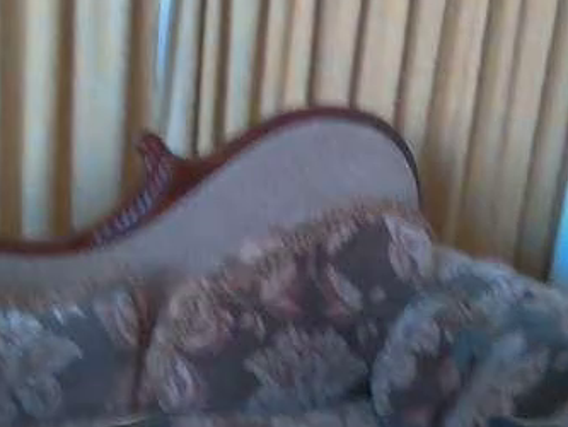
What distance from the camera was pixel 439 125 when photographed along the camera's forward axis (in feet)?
8.70

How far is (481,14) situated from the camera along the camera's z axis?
8.543 feet

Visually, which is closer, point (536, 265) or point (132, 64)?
point (132, 64)

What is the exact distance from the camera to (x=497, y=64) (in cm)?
269.8

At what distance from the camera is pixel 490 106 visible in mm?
2726

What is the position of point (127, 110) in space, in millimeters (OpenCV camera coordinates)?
(-481, -313, 2107)

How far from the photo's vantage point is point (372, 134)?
1.86 m

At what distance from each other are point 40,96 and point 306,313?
107.2 centimetres

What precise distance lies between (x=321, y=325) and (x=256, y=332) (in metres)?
0.16

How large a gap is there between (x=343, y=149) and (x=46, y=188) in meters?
0.93

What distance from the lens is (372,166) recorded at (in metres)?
1.83

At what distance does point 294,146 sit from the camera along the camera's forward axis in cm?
176.7

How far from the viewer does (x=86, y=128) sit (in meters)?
2.08

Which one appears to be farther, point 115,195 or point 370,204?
point 115,195

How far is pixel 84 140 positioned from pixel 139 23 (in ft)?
1.28

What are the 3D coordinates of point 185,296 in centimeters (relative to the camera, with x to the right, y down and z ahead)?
(-21.7, 18.4, 147.3)

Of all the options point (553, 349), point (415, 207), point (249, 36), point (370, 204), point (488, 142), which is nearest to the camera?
point (553, 349)

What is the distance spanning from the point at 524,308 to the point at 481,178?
1.53 meters

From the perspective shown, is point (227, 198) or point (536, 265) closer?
point (227, 198)

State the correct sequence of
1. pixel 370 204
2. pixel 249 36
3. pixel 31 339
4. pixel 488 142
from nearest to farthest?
pixel 31 339, pixel 370 204, pixel 249 36, pixel 488 142

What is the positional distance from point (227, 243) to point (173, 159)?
0.25m

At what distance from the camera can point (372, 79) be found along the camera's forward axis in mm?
2485

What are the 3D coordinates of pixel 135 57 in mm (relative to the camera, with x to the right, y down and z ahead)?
(-449, -470, 2093)
